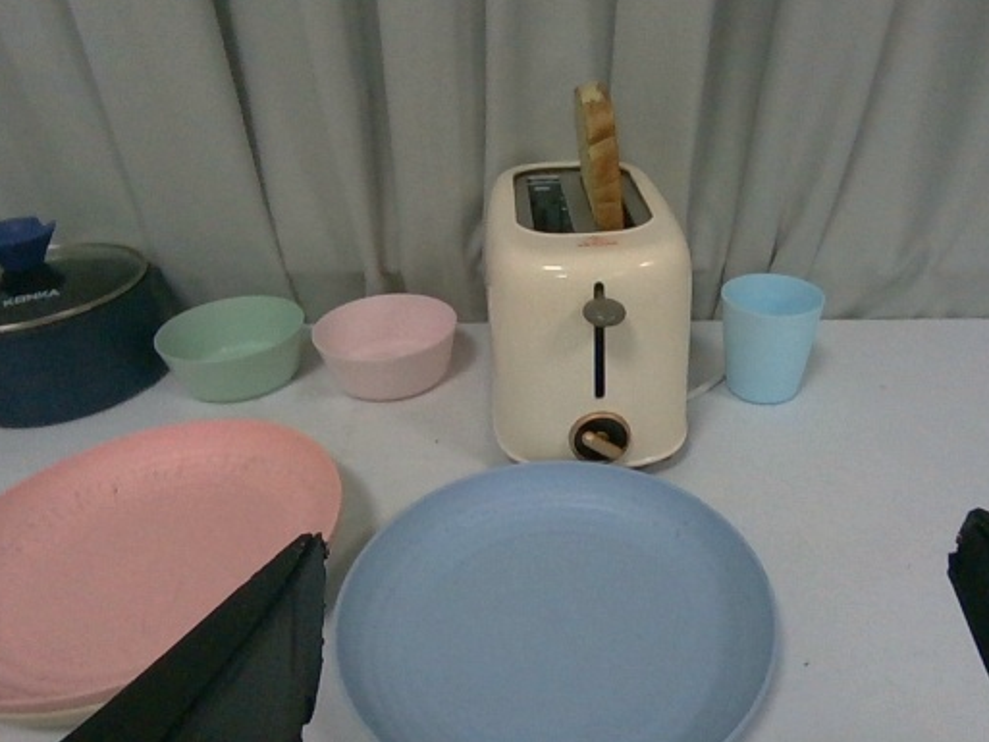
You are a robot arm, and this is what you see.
What is the two-direction offset between the gripper axis and the blue plate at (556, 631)? Answer: Correction is 0.1 inches left and 10.1 inches down.
Suppose you drive the end effector forward by 20 inches. Would you still come up short of the blue plate? Reply YES or NO. Answer: NO.
